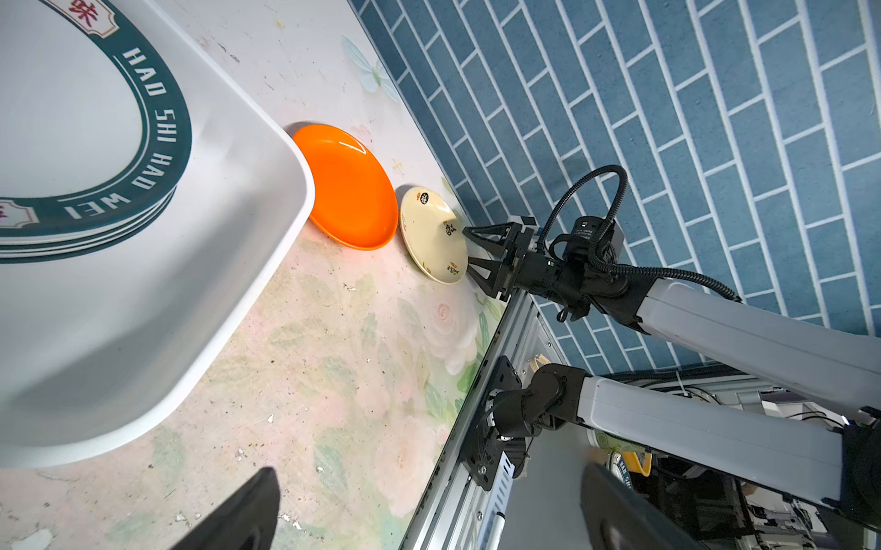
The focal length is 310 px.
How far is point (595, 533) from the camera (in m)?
0.08
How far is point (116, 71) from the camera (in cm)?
21.0
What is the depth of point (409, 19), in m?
0.54
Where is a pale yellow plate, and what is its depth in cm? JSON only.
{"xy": [432, 233], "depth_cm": 50.1}
